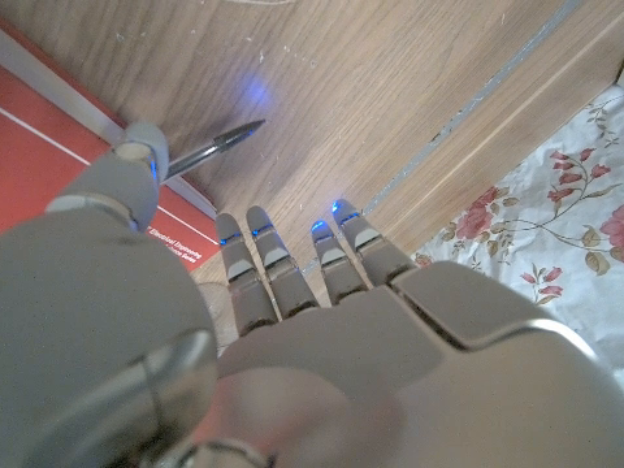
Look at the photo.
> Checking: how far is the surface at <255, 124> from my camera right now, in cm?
16.4
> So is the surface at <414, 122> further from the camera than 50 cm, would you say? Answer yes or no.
No.
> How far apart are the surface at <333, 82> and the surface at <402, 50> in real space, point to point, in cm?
5.9
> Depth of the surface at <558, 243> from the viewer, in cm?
44.3
